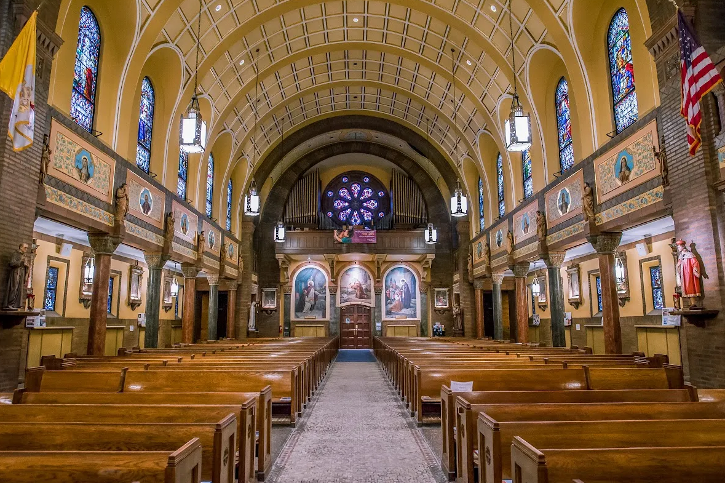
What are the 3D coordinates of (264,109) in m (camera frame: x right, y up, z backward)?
(-4.24, 5.69, -19.18)

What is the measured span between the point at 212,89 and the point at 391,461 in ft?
45.3

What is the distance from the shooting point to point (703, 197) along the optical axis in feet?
23.2

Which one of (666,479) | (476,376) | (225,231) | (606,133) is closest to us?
(666,479)

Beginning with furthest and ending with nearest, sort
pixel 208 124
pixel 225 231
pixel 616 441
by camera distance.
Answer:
1. pixel 225 231
2. pixel 208 124
3. pixel 616 441

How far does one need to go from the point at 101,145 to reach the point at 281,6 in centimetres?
705

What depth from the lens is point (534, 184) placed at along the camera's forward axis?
47.9ft

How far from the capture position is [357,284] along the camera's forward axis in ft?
84.7

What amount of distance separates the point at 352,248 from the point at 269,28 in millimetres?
11435

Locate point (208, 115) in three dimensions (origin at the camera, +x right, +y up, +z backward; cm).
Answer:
(-541, 443, -1556)

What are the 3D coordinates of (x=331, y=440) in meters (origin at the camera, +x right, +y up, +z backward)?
(-0.41, -2.63, -5.82)

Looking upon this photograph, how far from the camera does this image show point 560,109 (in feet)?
44.5

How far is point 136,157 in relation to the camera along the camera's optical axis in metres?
11.9

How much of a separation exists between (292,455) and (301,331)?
66.2ft

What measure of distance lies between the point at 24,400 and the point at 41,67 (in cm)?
593

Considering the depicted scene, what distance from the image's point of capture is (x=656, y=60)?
8.24 meters

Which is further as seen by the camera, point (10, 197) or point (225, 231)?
point (225, 231)

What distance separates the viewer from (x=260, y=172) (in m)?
22.7

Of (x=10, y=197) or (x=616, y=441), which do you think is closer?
(x=616, y=441)

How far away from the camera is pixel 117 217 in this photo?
33.9 feet

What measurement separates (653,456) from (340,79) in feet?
63.5

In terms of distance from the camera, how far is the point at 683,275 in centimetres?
720

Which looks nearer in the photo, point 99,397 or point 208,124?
point 99,397
